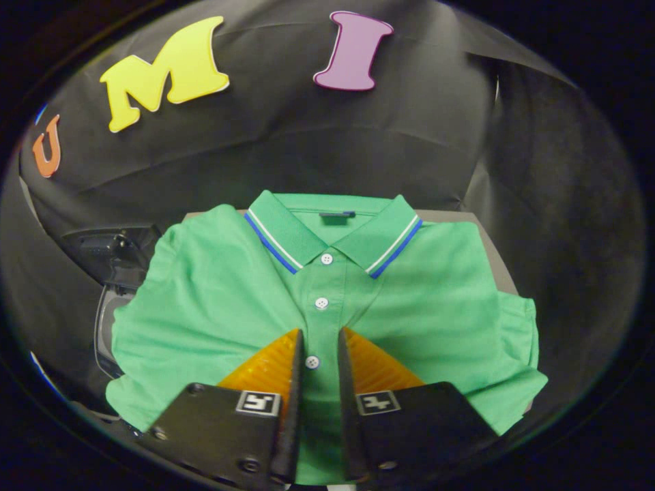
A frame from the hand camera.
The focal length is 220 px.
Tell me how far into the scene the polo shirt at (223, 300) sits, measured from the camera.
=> 0.143 metres
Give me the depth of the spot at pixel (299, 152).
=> 0.522 metres
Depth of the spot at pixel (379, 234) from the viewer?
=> 0.164 metres
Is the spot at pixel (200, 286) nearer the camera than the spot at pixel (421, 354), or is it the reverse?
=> the spot at pixel (421, 354)
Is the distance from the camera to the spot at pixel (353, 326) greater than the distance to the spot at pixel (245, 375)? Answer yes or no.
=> yes
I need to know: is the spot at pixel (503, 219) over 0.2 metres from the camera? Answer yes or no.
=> yes
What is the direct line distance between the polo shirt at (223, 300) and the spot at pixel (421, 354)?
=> 0.140 metres
